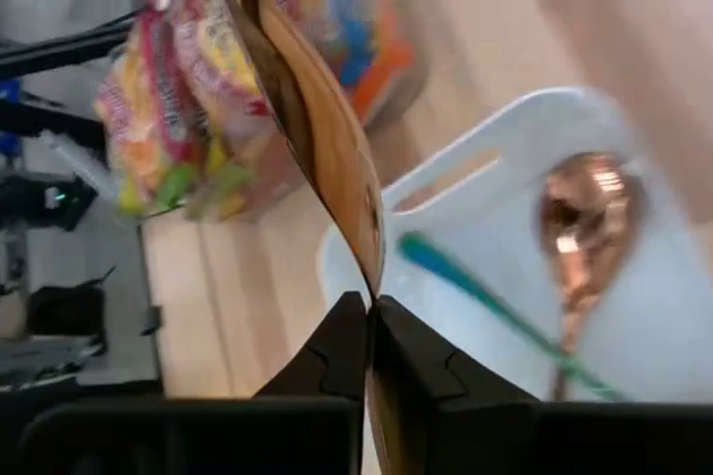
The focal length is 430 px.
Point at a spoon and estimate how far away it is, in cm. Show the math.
Position in the image: (590, 197)
Edge pixels: (575, 351), (595, 153)
Size in pixels = √((595 - 575)² + (351 - 153)²) = 199 px
Real size ≈ 9.3 cm
Depth = focal length × real size / size in pixels = 430 × 9.3 / 199 = 20.1 cm
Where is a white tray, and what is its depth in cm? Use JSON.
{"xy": [664, 347], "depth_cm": 17.8}
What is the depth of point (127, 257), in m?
2.544
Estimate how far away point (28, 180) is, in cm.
69.7
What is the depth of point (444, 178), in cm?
25.9
